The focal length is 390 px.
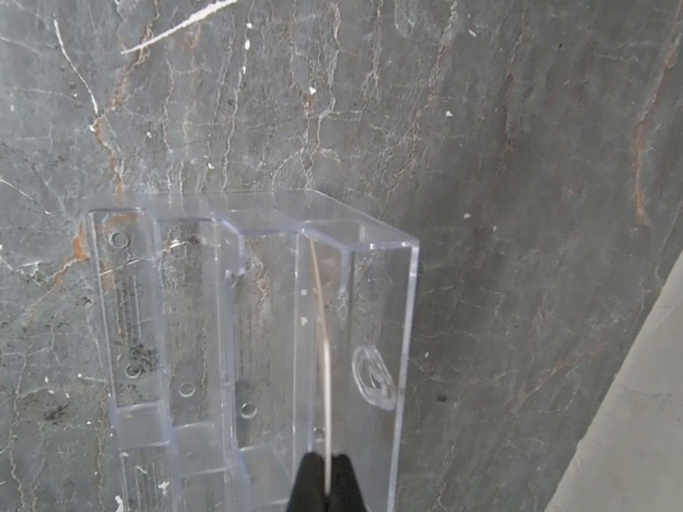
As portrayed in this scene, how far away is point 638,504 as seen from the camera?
0.329m

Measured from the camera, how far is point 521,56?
0.720ft

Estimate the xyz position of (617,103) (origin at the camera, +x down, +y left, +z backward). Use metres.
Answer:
(-0.092, -0.177, -0.255)

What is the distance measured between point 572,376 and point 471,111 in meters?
0.222

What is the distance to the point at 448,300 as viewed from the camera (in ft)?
0.815

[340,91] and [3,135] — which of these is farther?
[340,91]

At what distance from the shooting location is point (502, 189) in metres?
0.240

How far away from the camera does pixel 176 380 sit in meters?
0.197

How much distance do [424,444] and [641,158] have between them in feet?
0.788

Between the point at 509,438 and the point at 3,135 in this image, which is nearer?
the point at 3,135

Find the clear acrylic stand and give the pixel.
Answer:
(257, 322)

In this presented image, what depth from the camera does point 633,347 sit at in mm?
345

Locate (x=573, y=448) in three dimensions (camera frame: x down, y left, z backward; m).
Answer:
(0.155, -0.200, -0.346)

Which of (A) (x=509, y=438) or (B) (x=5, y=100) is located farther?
(A) (x=509, y=438)

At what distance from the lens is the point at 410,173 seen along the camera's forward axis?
0.701 ft

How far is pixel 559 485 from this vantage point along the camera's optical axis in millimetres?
356

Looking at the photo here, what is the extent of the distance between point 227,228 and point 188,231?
0.058ft

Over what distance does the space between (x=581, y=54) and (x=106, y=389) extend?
1.021 feet
